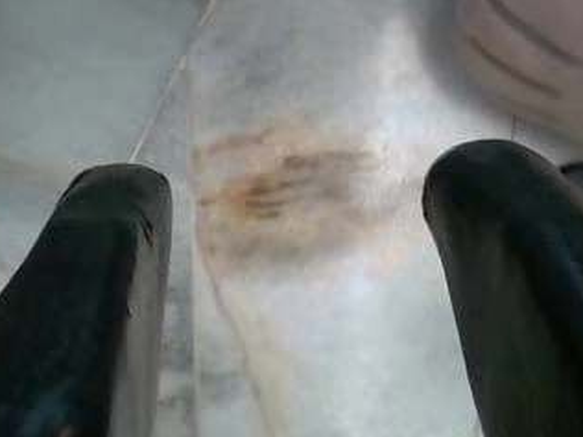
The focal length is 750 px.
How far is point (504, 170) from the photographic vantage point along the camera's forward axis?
3.51 inches

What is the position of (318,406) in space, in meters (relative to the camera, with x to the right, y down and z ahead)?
(0.022, 0.154, 0.643)

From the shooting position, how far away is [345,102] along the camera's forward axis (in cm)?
60.7

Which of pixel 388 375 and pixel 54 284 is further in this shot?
pixel 388 375

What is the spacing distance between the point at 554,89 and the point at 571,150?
132 mm

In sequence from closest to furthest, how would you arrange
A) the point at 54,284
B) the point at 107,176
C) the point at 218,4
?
the point at 54,284 < the point at 107,176 < the point at 218,4

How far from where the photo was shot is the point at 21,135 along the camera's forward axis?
63.4 cm

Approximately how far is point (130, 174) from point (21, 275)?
0.081ft

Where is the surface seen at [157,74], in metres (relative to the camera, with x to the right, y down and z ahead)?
(-0.112, -0.121, 0.617)

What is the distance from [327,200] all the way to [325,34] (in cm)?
13.5

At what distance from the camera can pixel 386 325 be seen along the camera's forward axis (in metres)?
0.63

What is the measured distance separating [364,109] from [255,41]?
0.10 m

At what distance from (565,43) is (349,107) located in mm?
211

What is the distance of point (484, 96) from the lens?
1.965ft

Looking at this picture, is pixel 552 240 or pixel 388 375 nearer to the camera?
pixel 552 240

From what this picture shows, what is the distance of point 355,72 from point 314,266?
0.528 feet

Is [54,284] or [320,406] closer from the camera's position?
[54,284]

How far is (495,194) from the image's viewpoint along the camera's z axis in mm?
85

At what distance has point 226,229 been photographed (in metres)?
0.63

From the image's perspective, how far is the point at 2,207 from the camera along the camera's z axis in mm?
642

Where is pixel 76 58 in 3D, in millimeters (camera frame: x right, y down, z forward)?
(-182, -137, 621)

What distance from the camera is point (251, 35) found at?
0.60 metres

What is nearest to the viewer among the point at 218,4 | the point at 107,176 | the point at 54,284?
the point at 54,284
